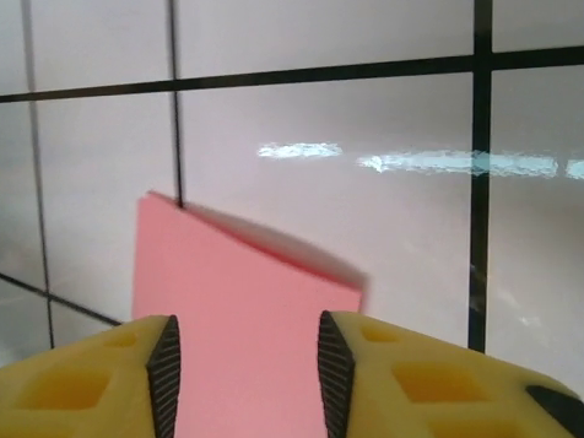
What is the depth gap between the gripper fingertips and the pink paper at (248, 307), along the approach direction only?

5.4 cm

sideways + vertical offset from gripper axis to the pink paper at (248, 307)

right 0.1 cm / down 4.3 cm

